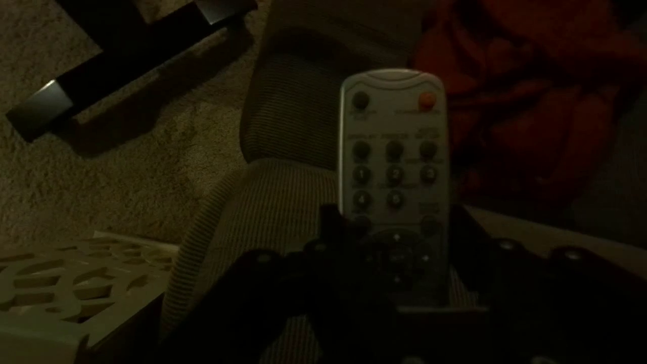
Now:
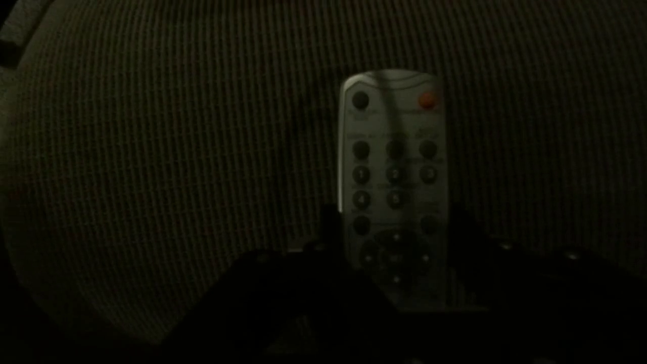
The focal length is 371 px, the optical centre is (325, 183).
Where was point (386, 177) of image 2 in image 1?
moved
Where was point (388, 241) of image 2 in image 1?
moved
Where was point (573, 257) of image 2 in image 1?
on the gripper
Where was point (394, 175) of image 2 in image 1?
moved
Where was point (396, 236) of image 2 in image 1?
moved
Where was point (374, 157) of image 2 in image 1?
moved
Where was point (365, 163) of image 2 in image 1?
moved
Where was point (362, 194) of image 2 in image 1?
moved
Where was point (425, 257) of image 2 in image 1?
moved
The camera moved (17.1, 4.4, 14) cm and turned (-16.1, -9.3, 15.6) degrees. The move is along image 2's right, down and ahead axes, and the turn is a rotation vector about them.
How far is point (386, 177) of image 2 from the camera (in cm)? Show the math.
In image 1: it moved, so can't triangulate
Estimated depth ≈ 16.0 cm
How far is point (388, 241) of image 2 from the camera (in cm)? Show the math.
In image 1: it moved, so can't triangulate
Estimated depth ≈ 15.8 cm
